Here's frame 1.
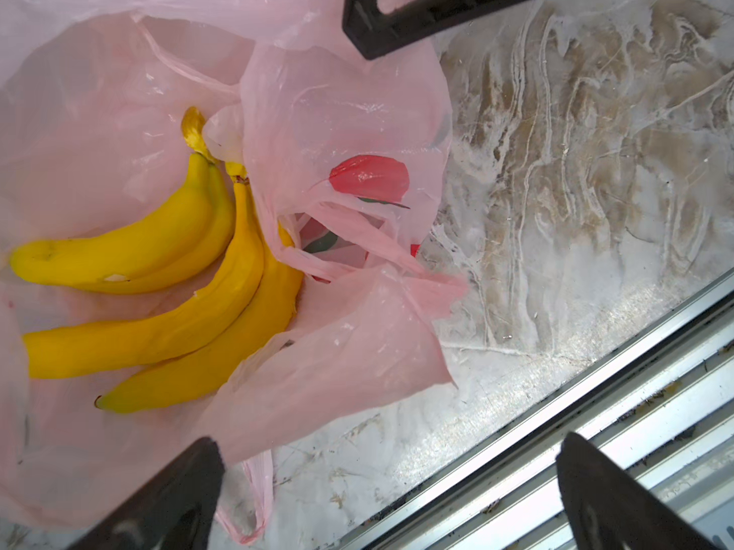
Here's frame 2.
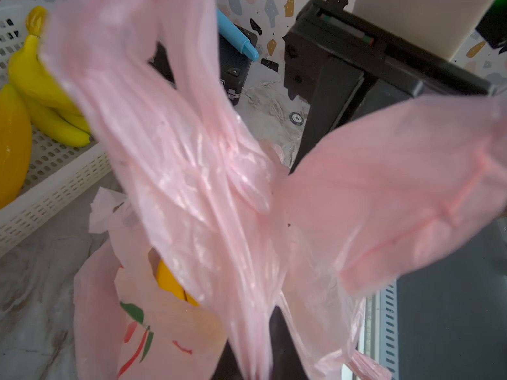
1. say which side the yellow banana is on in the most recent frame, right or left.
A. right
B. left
B
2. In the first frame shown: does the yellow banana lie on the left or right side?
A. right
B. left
B
